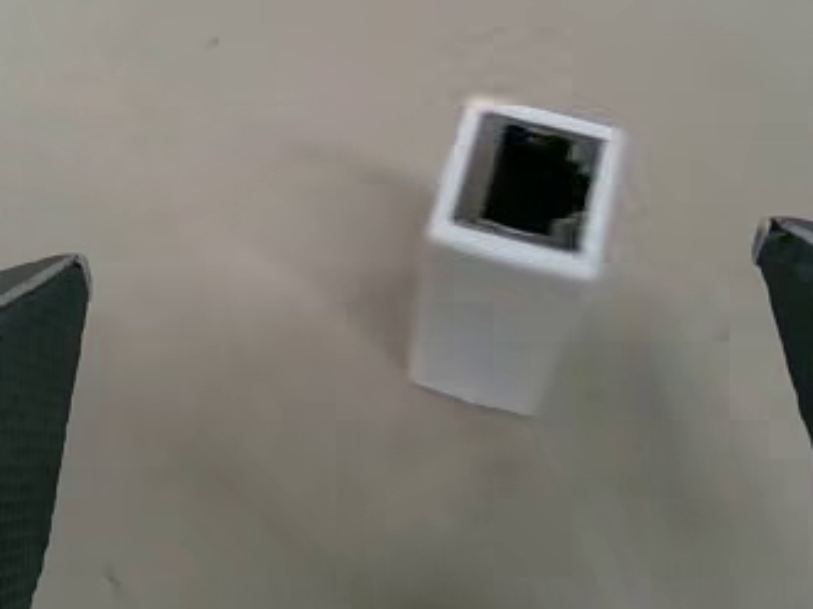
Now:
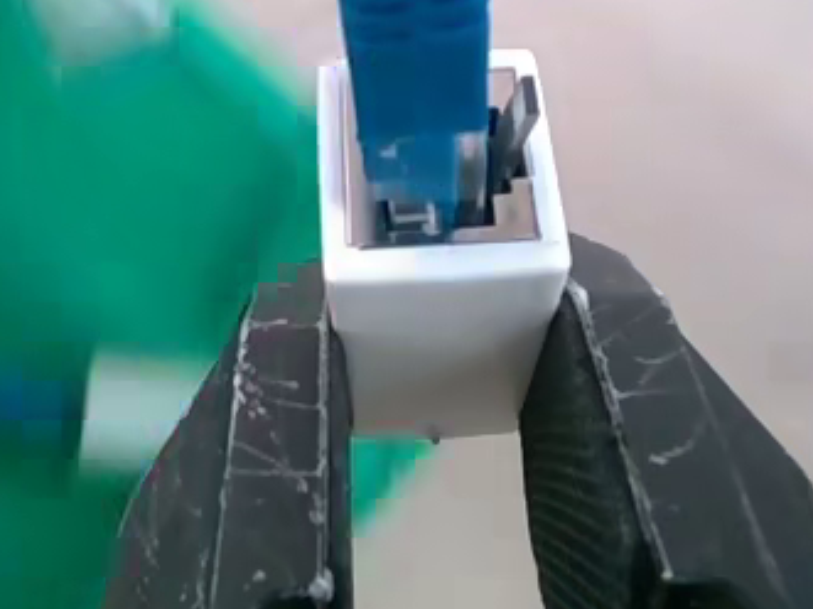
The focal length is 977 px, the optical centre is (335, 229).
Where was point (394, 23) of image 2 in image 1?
moved
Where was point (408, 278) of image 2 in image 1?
moved
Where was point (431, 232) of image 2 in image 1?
moved
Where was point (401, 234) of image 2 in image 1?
moved
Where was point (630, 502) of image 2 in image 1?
on the gripper
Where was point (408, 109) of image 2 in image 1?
moved
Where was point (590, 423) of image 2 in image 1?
on the gripper
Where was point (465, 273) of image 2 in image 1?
moved
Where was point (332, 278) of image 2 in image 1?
moved
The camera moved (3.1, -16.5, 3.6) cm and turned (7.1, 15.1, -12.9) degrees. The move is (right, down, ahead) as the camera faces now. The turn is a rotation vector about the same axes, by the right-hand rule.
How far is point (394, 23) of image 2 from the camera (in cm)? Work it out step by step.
Match in image 1: it moved, so can't triangulate
Estimated depth ≈ 6.6 cm
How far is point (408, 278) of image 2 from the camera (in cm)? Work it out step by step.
Match in image 1: it moved, so can't triangulate
Estimated depth ≈ 7.5 cm
